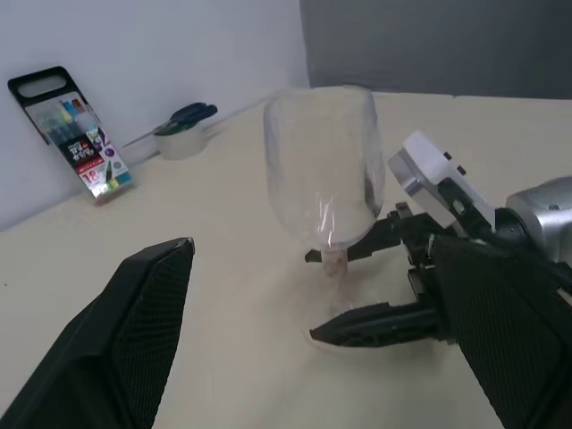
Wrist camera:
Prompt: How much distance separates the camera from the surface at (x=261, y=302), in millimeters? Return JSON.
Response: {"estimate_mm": 307}

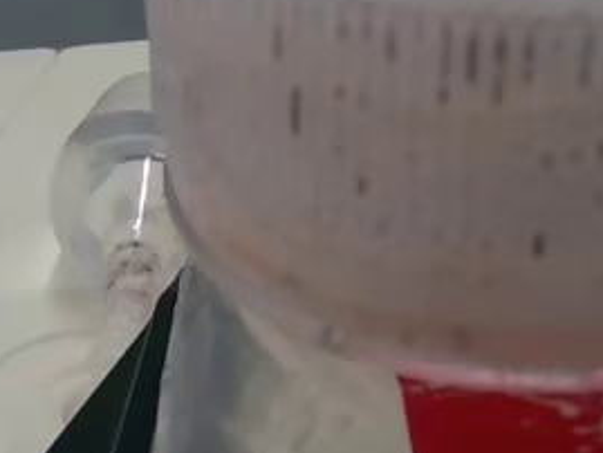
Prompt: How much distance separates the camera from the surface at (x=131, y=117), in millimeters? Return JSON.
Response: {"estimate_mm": 299}

